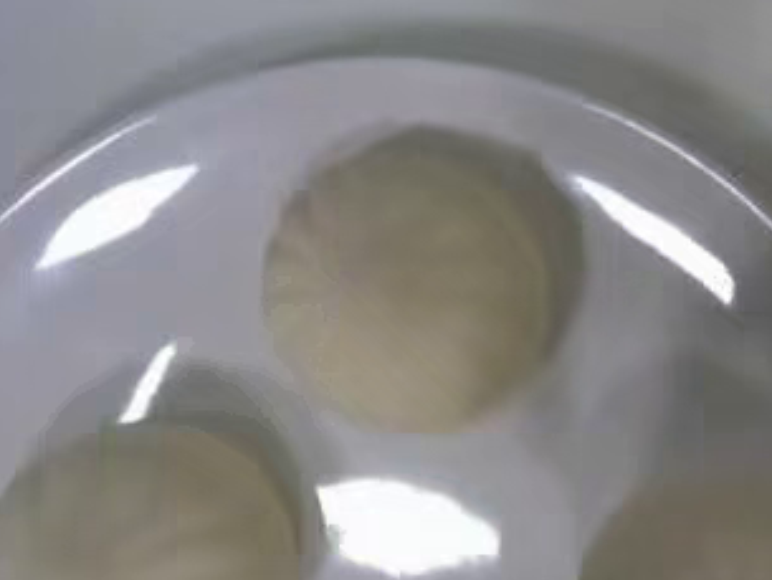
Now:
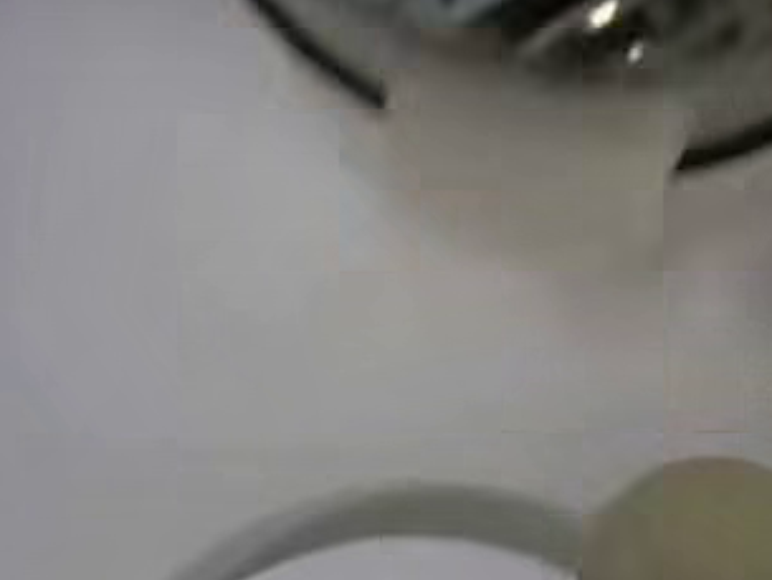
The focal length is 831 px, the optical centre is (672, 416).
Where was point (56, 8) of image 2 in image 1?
out of view
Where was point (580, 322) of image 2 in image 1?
out of view
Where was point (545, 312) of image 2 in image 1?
out of view
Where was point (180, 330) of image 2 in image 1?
out of view
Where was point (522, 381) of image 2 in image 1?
out of view
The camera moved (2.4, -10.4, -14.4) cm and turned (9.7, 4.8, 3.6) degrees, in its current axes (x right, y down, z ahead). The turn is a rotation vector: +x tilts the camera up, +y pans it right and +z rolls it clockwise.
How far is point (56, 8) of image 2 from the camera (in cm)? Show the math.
Same point in image 1: out of view, so can't triangulate
Depth by eye ~ 41.1 cm
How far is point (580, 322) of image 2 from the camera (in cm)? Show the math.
Same point in image 1: out of view, so can't triangulate
Depth by eye ~ 43.0 cm
